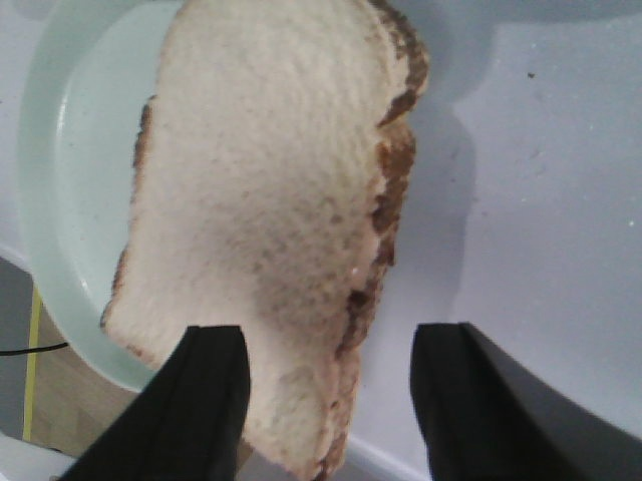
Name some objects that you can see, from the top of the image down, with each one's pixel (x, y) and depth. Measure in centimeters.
- light green plate: [92, 75], 25.1 cm
- bread slice: [275, 150], 14.8 cm

